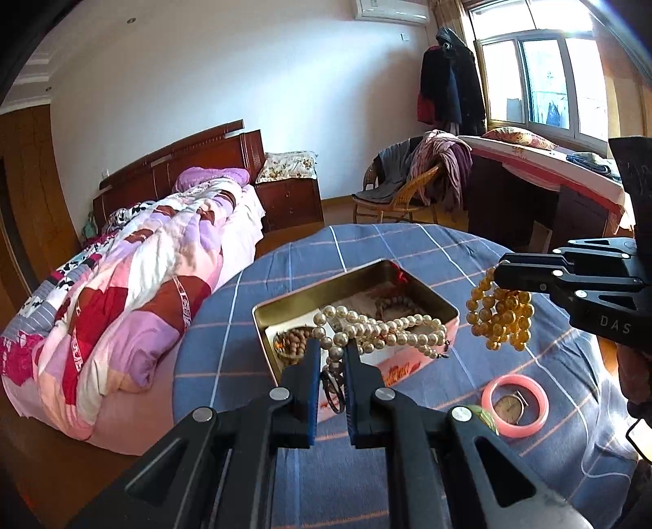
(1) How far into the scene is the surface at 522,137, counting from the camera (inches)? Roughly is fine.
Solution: 35 in
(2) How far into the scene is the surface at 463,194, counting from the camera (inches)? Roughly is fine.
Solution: 42 in
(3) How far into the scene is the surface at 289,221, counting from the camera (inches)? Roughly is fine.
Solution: 84 in
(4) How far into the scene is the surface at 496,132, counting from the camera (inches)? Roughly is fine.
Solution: 42 in
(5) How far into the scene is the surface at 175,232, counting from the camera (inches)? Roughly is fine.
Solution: 30 in
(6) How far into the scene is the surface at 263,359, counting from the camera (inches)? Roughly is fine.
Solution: 11 in
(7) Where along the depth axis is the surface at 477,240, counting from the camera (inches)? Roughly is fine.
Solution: 17 in
